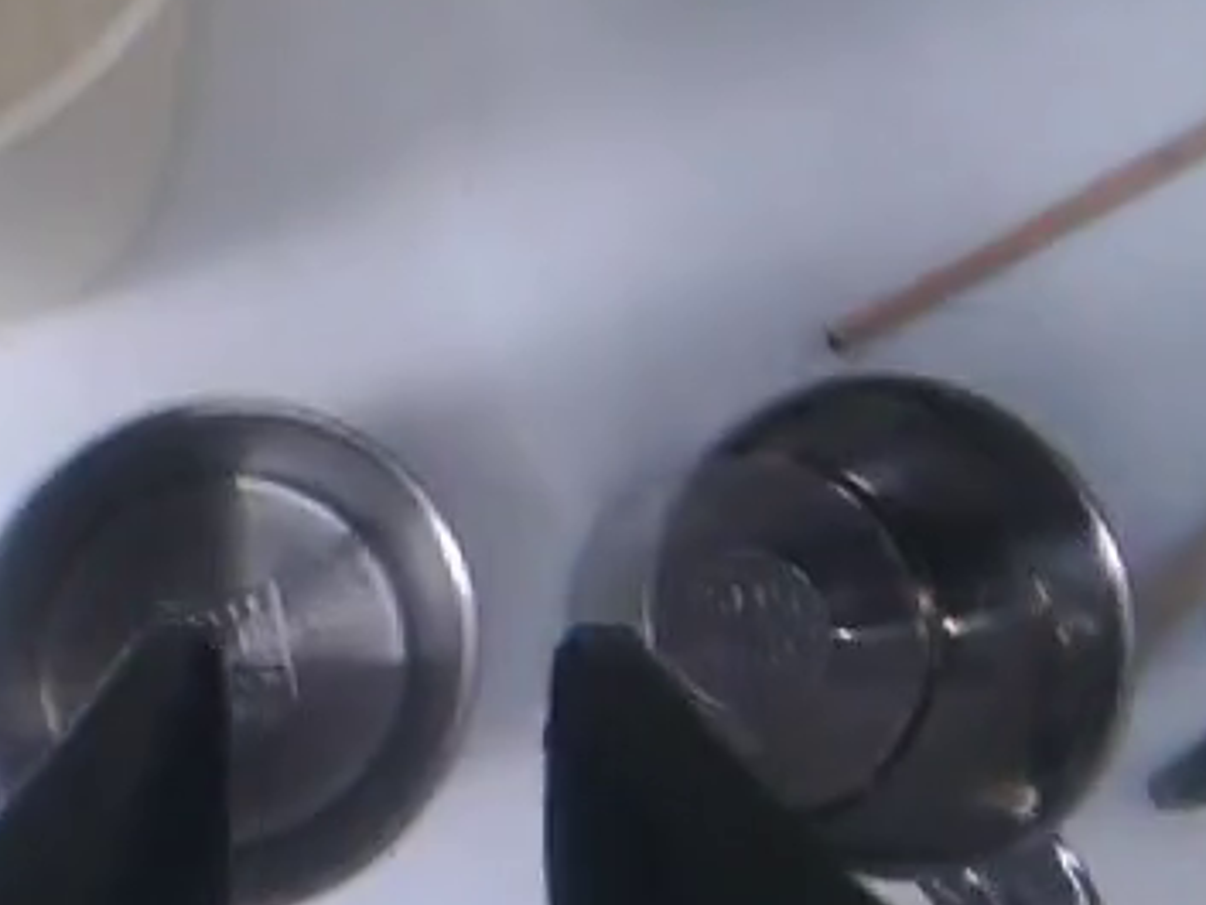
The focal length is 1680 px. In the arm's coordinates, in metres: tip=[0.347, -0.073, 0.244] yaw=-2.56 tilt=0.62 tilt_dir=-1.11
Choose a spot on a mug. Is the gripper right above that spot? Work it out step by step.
Mug: pixel (305, 585)
Going straight down, the gripper lands at: (275, 743)
Error right in the picture: about 0.005 m
Error up in the picture: about 0.031 m
Picture right, in the arm's axes = (cos(yaw), sin(yaw)) = (cos(-2.56), sin(-2.56)) = (-0.836, -0.549)
Picture up, in the arm's axes = (-sin(yaw), cos(yaw)) = (0.549, -0.836)
Move = error right * picture right + error up * picture up = 0.005 * (-0.836, -0.549) + 0.031 * (0.549, -0.836) = (0.013, -0.029) m
Target = tip + move = (0.347, -0.073) + (0.013, -0.029) = (0.360, -0.102) m
Distance to move = sqrt(0.013^2 + (-0.029)^2) = 0.032 m
Lined up (within 0.02 m)? 0.032 >= 0.02, so no
